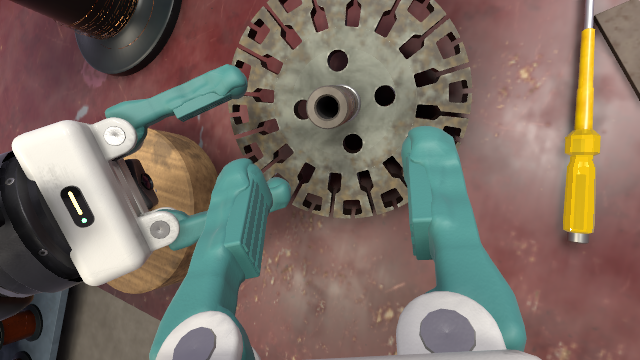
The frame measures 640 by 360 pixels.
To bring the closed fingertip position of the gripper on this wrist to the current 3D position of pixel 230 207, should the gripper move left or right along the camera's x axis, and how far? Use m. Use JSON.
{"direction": "left", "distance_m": 0.033}

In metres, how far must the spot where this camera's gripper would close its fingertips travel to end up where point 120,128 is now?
0.110

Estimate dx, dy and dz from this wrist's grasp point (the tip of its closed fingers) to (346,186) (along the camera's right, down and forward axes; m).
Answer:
(0.014, 0.008, 0.113)

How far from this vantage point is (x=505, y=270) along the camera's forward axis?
0.219 meters

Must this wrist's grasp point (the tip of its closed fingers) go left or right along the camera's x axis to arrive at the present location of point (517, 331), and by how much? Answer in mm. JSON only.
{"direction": "right", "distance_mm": 30}

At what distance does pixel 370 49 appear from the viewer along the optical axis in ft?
0.698

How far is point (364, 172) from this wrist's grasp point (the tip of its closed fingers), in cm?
14.0

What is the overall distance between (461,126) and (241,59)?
0.150 m

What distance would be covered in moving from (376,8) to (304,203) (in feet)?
0.450

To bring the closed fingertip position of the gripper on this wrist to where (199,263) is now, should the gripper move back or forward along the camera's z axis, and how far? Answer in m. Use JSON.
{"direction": "back", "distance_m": 0.031}

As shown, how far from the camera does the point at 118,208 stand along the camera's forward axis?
0.154m

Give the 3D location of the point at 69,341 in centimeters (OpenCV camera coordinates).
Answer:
(-116.8, 75.3, 158.1)

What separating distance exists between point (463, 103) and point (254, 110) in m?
0.136

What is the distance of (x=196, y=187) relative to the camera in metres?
0.283

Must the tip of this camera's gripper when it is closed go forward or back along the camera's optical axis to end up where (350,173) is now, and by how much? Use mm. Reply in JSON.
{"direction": "forward", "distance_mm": 111}

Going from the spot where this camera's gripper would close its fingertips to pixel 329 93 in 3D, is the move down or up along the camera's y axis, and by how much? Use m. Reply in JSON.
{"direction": "up", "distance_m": 0.034}

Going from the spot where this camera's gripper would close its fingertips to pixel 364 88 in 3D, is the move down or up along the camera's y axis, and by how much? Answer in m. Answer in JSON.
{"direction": "up", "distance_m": 0.056}

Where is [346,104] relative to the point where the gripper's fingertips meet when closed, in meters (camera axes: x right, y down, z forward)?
(0.007, -0.029, 0.023)

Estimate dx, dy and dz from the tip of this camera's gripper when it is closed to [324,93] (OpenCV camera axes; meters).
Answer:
(-0.003, -0.034, 0.023)

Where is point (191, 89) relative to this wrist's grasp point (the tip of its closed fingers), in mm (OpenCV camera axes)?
(-70, -42, 49)
